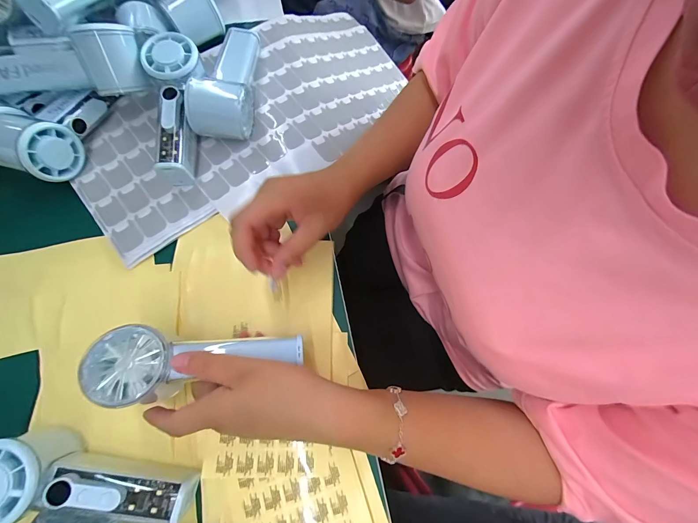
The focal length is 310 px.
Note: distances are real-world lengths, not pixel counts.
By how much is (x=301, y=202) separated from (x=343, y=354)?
0.497 ft

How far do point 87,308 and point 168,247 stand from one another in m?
0.09

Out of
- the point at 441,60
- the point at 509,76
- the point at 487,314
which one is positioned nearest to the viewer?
the point at 509,76

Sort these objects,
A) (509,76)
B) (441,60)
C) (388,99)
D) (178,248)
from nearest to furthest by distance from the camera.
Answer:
(509,76), (441,60), (178,248), (388,99)

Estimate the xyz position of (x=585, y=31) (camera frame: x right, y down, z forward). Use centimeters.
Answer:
(12.3, -12.0, 15.9)

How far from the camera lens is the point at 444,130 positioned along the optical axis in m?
0.23

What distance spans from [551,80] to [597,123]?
1.43 inches

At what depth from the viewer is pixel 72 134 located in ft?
1.05

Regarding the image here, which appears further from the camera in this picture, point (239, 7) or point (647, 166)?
point (239, 7)

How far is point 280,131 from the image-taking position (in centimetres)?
36.4

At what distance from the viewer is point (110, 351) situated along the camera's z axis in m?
0.22

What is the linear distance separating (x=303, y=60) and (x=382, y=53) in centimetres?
15.4

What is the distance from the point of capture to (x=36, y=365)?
28.5 centimetres

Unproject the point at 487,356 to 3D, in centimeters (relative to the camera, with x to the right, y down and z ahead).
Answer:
(10.2, 7.0, 22.6)

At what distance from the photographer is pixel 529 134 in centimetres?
18.7

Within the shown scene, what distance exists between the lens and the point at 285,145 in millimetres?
359

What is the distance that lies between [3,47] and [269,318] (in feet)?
1.22

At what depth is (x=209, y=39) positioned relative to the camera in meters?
0.41

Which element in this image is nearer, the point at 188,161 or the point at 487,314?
the point at 487,314

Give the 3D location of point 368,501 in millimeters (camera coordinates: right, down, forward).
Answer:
(17, 204, 259)

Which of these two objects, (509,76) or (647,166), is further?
(509,76)

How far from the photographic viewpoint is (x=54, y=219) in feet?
1.08

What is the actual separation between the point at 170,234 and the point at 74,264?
0.10 metres
